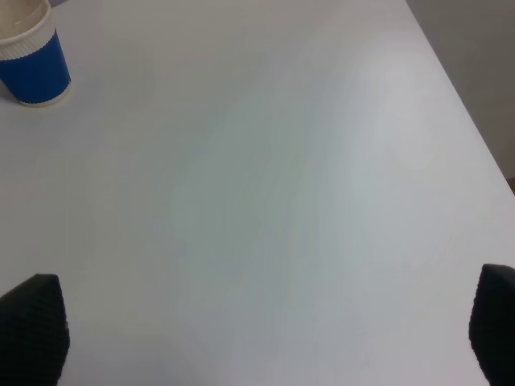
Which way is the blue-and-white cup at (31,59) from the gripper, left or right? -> Left
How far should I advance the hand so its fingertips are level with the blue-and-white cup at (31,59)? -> About 35 cm
